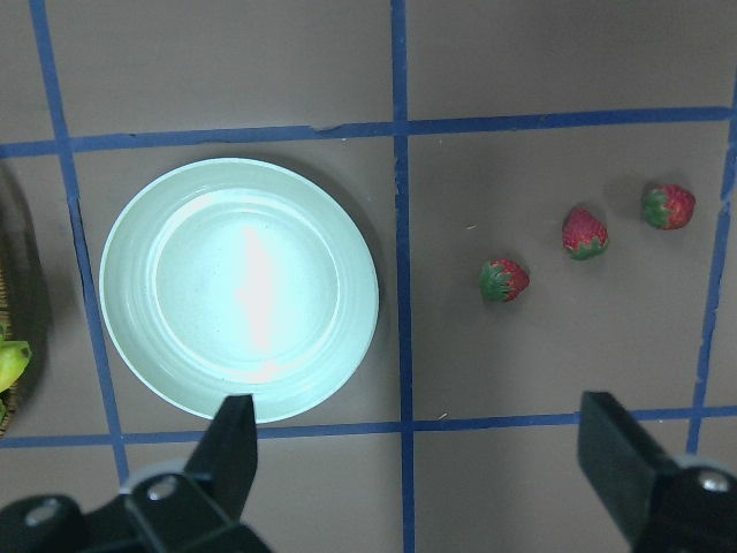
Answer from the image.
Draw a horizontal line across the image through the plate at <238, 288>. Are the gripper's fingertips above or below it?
Below.

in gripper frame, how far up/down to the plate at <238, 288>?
0.9 inches down.

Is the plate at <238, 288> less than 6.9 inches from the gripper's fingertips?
Nope.

